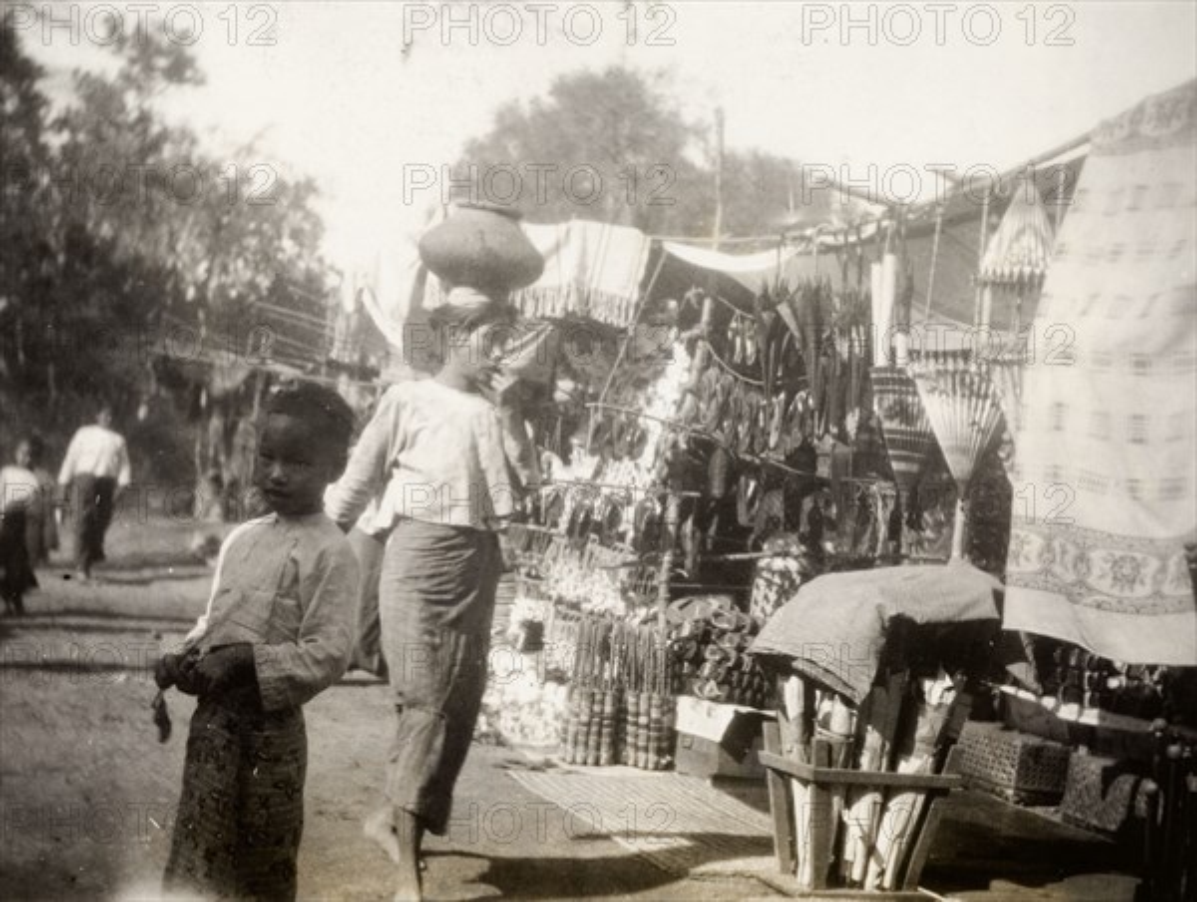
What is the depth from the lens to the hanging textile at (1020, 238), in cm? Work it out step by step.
Edge pixels: (1031, 178), (988, 285)
Physical span across the view: about 41.5 cm
Span in pixels = sqrt((1031 - 988)^2 + (285 - 178)^2) = 115 px
Focal length: about 1200 px
Depth = focal length * physical span / span in pixels = 1200 * 41.5 / 115 = 433.0 cm
